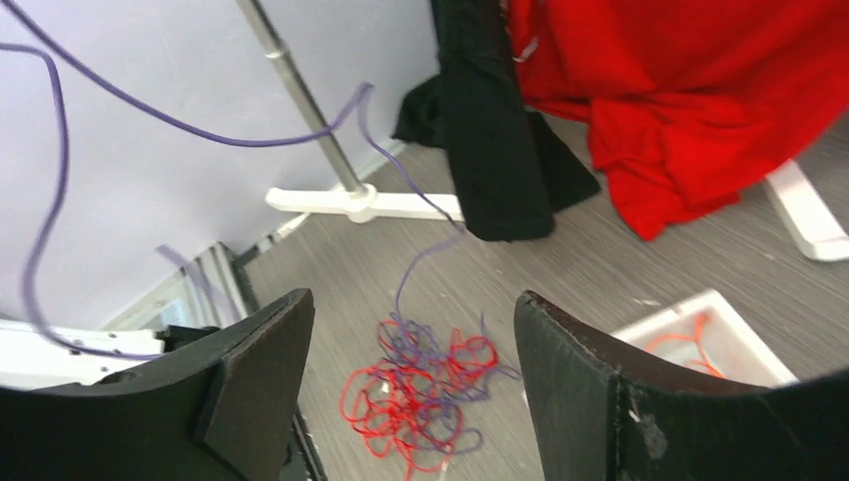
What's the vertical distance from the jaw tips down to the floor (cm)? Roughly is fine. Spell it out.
Thirty-two centimetres.
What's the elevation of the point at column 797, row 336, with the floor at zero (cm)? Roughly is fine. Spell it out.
Zero centimetres.
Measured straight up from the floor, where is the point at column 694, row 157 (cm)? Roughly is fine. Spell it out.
Three centimetres.
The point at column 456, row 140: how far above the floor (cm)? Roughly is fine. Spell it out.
Twenty-two centimetres.
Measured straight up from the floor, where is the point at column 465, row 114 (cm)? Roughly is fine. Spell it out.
Twenty-four centimetres.
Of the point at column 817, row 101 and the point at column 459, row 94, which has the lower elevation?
The point at column 817, row 101.
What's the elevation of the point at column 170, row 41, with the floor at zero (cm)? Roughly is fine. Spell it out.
Twenty-eight centimetres.
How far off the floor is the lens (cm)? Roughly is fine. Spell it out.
Forty-five centimetres.
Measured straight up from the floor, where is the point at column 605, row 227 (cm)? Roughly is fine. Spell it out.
Zero centimetres.
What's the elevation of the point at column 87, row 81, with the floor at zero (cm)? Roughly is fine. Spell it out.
Thirty centimetres.
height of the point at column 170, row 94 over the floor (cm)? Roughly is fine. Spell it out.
Twenty-three centimetres.
